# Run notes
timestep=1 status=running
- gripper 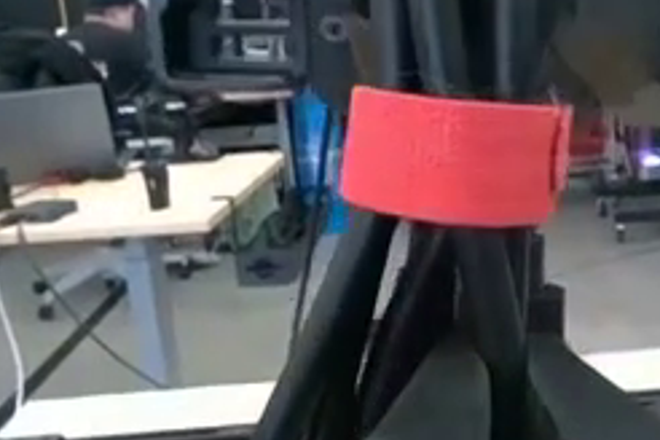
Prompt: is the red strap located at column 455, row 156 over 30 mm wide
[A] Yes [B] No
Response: B

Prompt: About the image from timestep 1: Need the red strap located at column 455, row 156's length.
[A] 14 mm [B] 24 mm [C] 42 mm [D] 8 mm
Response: B

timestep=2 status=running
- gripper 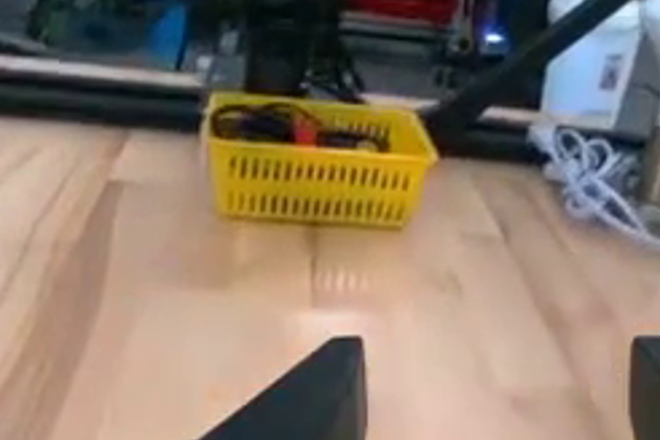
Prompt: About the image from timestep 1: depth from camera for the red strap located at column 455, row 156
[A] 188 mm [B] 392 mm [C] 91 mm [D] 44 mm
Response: C

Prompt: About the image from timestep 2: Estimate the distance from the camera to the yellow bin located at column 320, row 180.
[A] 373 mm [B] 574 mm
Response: B

